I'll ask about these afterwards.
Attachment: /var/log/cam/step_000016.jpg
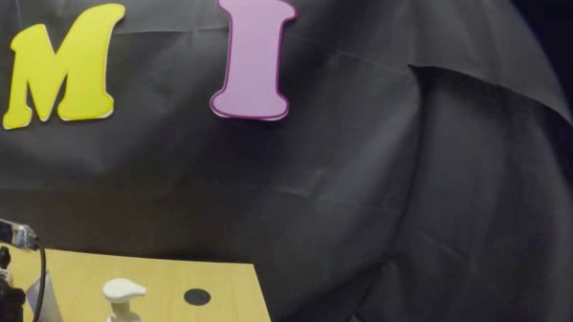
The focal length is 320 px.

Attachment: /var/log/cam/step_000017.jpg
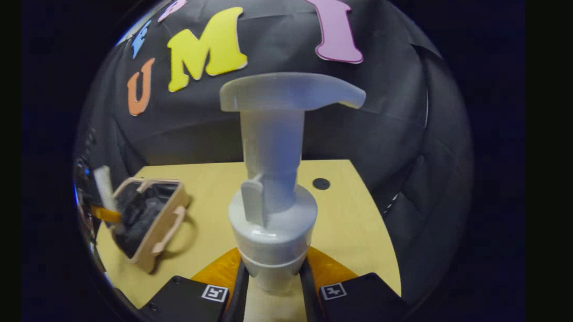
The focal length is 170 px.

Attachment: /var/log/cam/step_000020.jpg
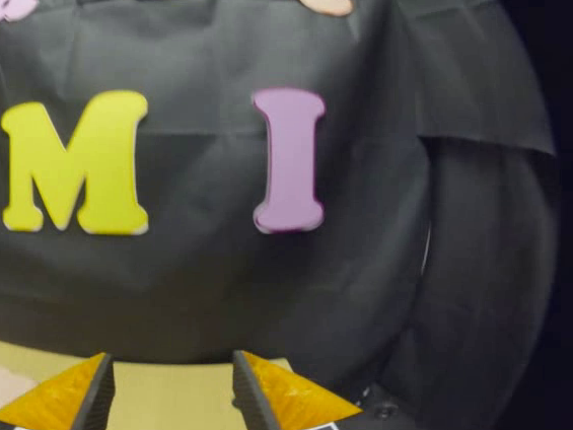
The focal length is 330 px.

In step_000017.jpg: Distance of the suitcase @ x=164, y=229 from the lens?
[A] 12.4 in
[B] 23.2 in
A
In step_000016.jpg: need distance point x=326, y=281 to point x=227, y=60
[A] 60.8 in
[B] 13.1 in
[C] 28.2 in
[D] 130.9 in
C
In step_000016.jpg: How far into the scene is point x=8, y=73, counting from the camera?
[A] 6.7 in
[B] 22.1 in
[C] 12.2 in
B
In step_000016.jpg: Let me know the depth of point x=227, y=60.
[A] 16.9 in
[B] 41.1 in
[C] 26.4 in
C
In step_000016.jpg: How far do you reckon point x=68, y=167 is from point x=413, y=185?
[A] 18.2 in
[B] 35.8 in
B
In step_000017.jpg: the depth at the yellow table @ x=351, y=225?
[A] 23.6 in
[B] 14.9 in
B
